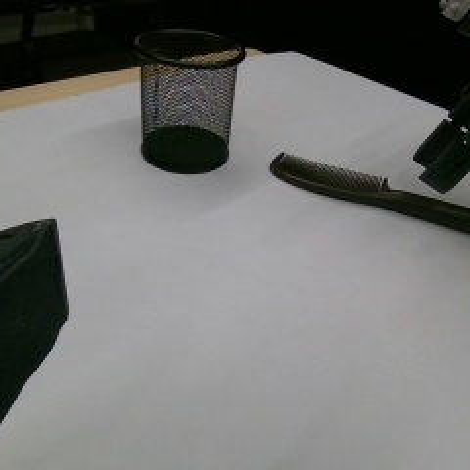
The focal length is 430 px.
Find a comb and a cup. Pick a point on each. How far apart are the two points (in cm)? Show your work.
Comb: pixel (347, 185), depth ≈ 38.4 cm
Cup: pixel (183, 122), depth ≈ 34.9 cm
Offset in the image plane ≈ 15.1 cm
Depth offset = 38.4 − 34.9 = 3.5 cm
Distance = √(offset in the image plane² + depth offset²) = √(15.1² + 3.5²) = 15.5 cm
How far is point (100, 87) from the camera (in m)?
0.55
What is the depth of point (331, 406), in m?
0.22
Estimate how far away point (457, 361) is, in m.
0.25
